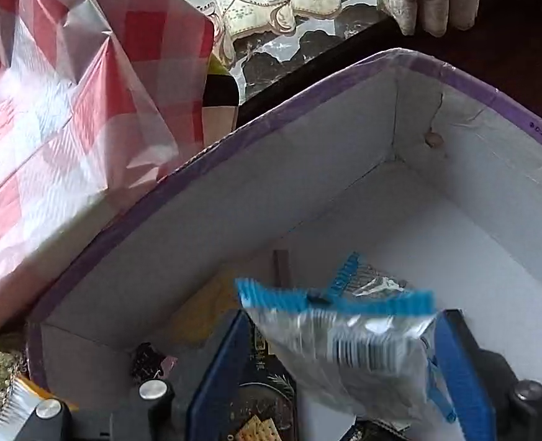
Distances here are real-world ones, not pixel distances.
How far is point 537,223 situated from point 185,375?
0.231 meters

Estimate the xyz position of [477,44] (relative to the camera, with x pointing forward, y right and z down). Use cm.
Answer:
(104.5, 66.3, -59.8)

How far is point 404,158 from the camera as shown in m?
0.302

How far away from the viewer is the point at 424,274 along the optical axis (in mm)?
260

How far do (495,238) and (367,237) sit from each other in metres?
0.101

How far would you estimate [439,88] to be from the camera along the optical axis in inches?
8.60

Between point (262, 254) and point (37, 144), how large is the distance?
18.8 centimetres

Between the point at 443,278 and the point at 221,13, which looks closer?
the point at 443,278

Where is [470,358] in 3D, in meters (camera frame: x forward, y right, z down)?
(0.083, 0.049, 0.036)

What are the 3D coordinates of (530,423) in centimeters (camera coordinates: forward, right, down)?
(5.6, 5.0, 4.3)

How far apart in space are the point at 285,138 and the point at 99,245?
0.129 m

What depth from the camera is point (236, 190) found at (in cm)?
24.2

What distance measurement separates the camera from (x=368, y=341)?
0.097 m

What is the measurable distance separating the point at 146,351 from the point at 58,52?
0.224 metres

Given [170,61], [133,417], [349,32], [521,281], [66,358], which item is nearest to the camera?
[133,417]

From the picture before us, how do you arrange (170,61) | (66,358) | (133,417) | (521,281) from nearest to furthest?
(133,417) → (66,358) → (521,281) → (170,61)

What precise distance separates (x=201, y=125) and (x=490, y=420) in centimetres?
47.5

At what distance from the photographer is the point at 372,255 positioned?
0.910 ft

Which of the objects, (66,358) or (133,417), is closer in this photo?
(133,417)

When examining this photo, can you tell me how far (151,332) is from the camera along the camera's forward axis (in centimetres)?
28.4

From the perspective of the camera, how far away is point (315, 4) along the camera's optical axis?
0.924 metres

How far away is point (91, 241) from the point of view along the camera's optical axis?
0.655 ft

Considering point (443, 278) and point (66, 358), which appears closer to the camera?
point (66, 358)
